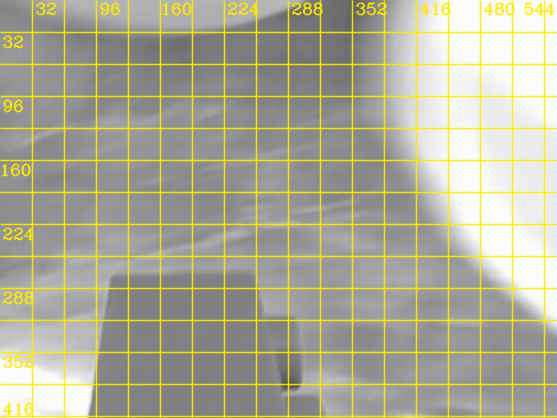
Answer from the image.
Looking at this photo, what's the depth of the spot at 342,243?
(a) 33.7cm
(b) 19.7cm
(b) 19.7cm
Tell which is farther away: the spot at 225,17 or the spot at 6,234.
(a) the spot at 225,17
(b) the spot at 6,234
(b) the spot at 6,234
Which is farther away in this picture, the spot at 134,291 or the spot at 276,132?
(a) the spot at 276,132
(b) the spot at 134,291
(a) the spot at 276,132
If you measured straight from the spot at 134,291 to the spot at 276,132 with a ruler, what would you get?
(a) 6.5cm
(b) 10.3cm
(b) 10.3cm
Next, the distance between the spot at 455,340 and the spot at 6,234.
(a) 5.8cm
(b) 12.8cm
(b) 12.8cm
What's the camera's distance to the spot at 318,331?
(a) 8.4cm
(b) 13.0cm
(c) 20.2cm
(c) 20.2cm
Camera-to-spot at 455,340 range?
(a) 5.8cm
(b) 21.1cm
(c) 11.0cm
(b) 21.1cm
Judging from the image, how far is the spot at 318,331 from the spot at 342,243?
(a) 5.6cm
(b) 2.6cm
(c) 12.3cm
(b) 2.6cm
